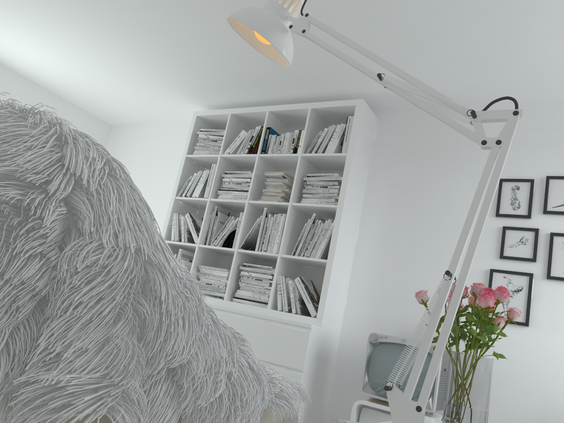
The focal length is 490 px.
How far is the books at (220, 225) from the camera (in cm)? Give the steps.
Opposite edges: (219, 209), (212, 242)
Actual span ~ 26.3 cm
Span in pixels = sqrt((219 - 212)**2 + (242 - 209)**2) = 34 px
Distance = focal length * actual span / span in pixels = 490 * 26.3 / 34 = 379.0 cm
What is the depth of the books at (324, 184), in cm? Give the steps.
Opposite edges: (304, 184), (340, 184)
Actual span ~ 26.0 cm
Span in pixels = 340 - 304 = 36 px
Distance = focal length * actual span / span in pixels = 490 * 26.0 / 36 = 353.9 cm
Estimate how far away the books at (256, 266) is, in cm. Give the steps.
Opposite edges: (243, 264), (274, 268)
Actual span ~ 23.5 cm
Span in pixels = sqrt((274 - 243)**2 + (268 - 264)**2) = 31 px
Distance = focal length * actual span / span in pixels = 490 * 23.5 / 31 = 371.5 cm
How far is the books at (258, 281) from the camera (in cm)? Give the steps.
Opposite edges: (239, 279), (272, 284)
Actual span ~ 23.8 cm
Span in pixels = sqrt((272 - 239)**2 + (284 - 279)**2) = 33 px
Distance = focal length * actual span / span in pixels = 490 * 23.8 / 33 = 353.4 cm
